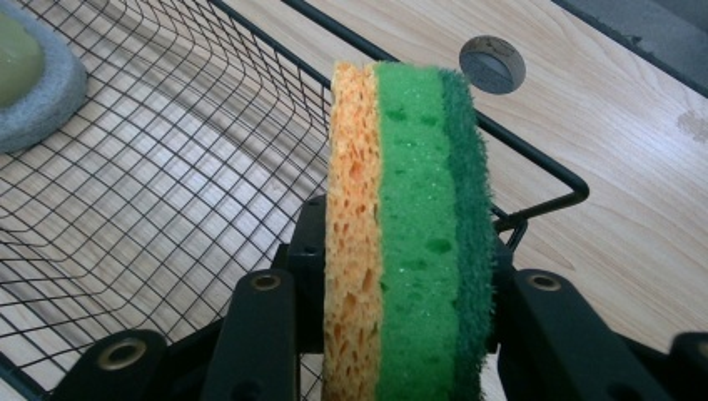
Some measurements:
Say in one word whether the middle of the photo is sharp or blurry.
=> Sharp
Could you estimate how much farther the point seen at (491, 64) is from the camera than the point at (157, 264) (inches)?
=> about 3.1in
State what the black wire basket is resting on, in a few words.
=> A light wood-grain surface
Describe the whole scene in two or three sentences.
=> A black gripper holds a layered sponge with orange, bright green and dark green bands above a black wire basket. The basket sits on a light wood-grain surface that has a round hole in it. A rounded grey item with an olive-green part is partly visible at the left edge.
